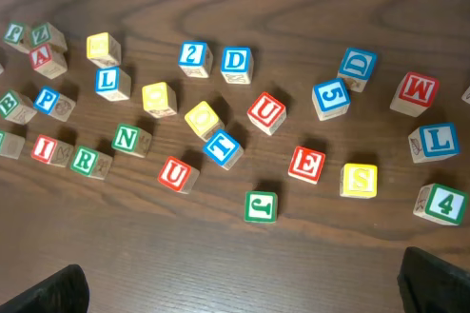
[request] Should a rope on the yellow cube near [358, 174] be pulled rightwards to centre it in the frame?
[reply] no
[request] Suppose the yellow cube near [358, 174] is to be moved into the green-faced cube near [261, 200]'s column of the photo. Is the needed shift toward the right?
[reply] no
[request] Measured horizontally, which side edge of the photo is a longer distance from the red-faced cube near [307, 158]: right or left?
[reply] left
